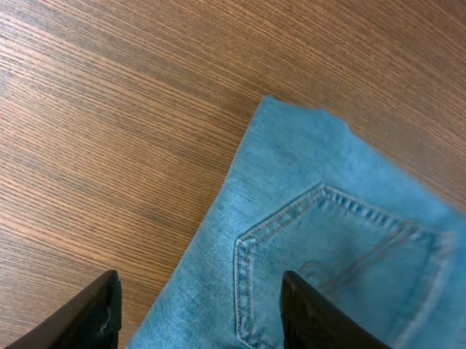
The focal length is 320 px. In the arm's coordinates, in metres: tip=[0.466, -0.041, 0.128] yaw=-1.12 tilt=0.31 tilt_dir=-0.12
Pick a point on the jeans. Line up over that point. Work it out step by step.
Jeans: pixel (320, 213)
Going straight down, the gripper lands at: (170, 185)
Error right in the picture ~ 0.120 m
Error up in the picture ~ -0.027 m
Picture right, in the arm's axes = (cos(yaw), sin(yaw)) = (cos(-1.12), sin(-1.12)) = (0.436, -0.900)
Picture up, in the arm's axes = (-sin(yaw), cos(yaw)) = (0.900, 0.436)
Move = error right * picture right + error up * picture up = 0.120 * (0.436, -0.900) + (-0.027) * (0.900, 0.436) = (0.028, -0.120) m
New position = tip + move = (0.466, -0.041) + (0.028, -0.120) = (0.494, -0.161) m
Length of the move = sqrt(0.028**2 + (-0.120)**2) = 0.123 m
Lined up to begin with (within 0.02 m)? 0.123 >= 0.02, so no
